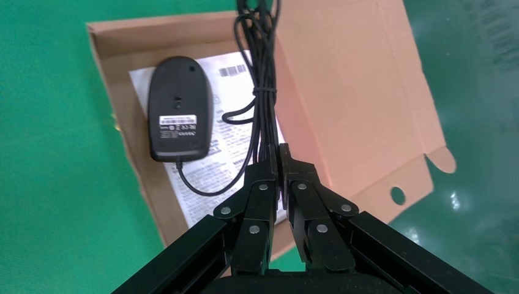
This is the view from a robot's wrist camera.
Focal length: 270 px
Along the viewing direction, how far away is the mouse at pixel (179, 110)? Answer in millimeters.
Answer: About 261mm
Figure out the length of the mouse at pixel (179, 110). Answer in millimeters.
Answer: About 107mm
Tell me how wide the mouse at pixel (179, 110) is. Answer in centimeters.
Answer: About 6.3cm
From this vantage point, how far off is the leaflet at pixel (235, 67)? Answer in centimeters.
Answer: About 32.6cm
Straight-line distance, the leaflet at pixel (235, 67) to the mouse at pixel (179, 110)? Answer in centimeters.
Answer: About 10.2cm
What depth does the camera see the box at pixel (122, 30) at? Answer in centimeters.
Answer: About 22.5cm
